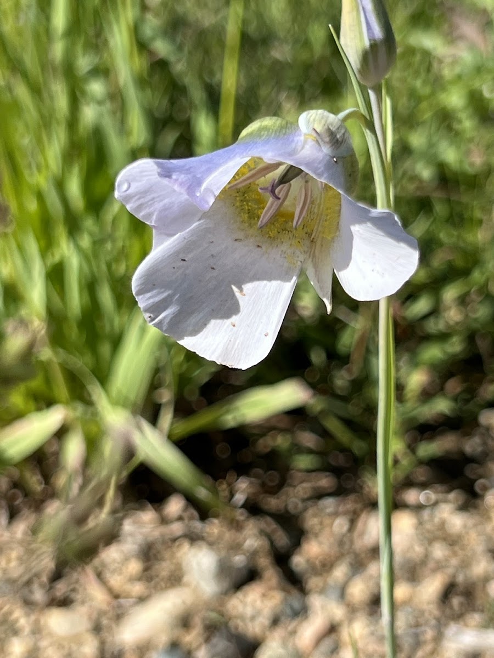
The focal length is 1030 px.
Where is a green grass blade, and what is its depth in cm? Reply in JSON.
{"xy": [246, 408], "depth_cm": 29.1}
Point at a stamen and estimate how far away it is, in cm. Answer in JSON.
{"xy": [254, 175], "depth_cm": 18.0}
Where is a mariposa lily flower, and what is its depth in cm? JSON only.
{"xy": [257, 236], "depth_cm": 18.5}
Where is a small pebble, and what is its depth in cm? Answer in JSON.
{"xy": [157, 617], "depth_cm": 26.8}
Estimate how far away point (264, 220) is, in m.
0.18
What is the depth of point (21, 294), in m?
0.31
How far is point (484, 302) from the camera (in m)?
0.31
